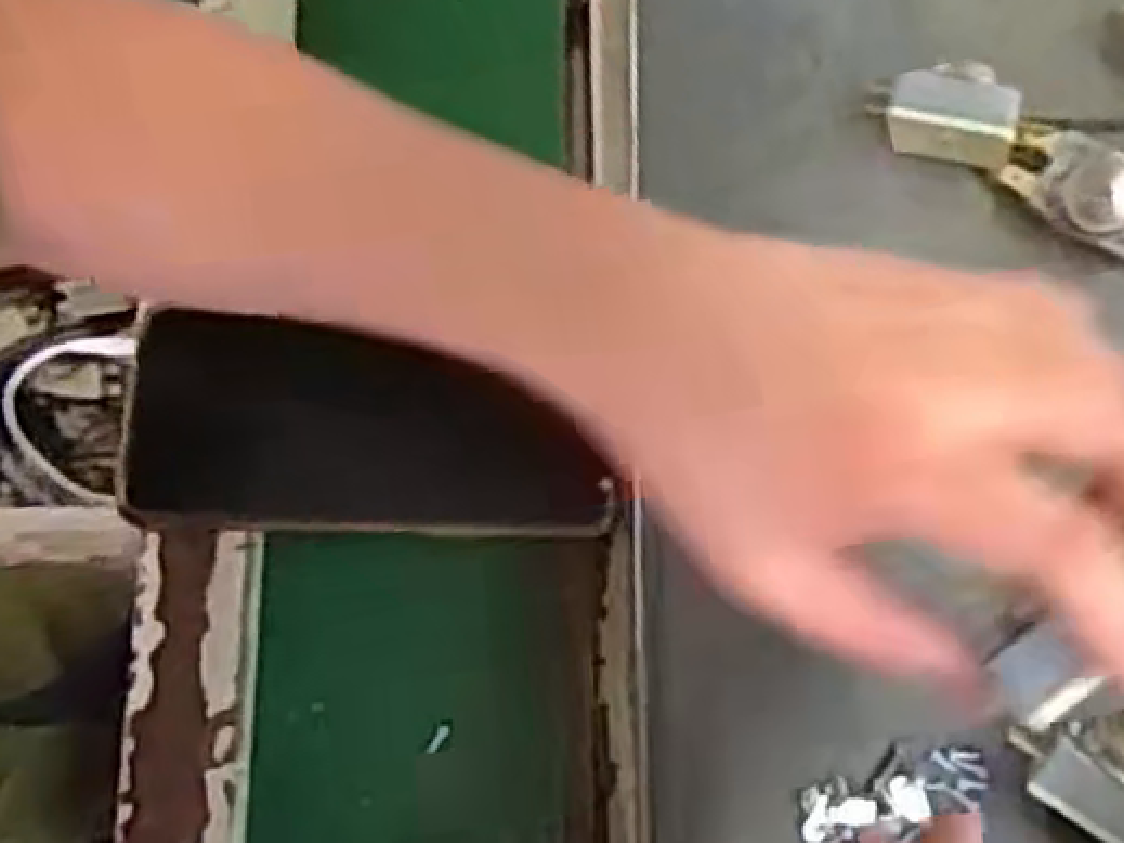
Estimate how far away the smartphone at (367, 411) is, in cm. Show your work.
Edge pixels: (122, 446), (616, 475)
Physical span across the line of sight ≈ 16.3 cm
Span in pixels = √((616 − 122)² + (475 − 446)²) = 495 px
Focal length ≈ 1440 px
Depth = focal length × physical span / span in pixels = 1440 × 16.3 / 495 = 47.4 cm
